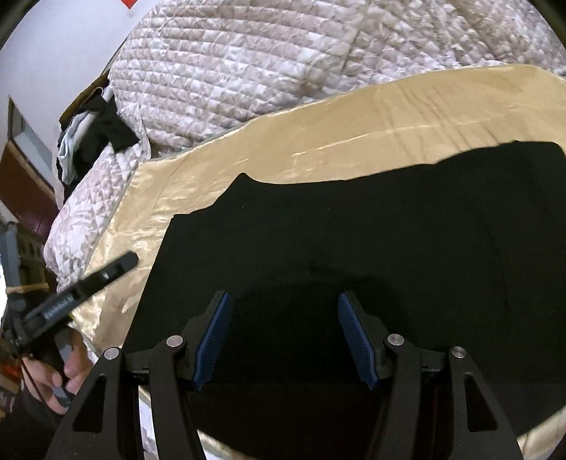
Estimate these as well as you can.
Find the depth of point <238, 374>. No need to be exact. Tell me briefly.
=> Approximately 4 in.
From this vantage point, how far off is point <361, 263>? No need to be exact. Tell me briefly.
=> That's 5 in.
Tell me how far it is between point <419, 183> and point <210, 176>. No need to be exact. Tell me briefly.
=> Somewhere around 12 in.
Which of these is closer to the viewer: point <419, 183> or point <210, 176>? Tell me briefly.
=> That's point <419, 183>.
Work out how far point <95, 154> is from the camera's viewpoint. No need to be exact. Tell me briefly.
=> It's 19 in away.
